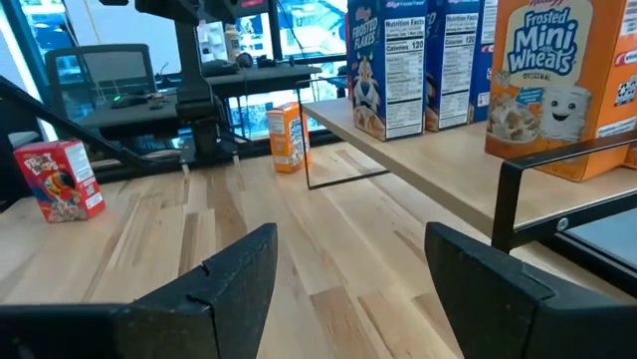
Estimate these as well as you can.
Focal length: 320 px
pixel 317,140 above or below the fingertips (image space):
above
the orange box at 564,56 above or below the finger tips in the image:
above
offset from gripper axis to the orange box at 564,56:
right: 12.6 cm, then up: 5.8 cm
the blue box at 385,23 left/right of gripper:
right
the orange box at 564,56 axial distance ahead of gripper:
9.8 cm
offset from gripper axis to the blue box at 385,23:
right: 3.8 cm, then up: 8.2 cm
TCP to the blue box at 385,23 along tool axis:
18.5 cm
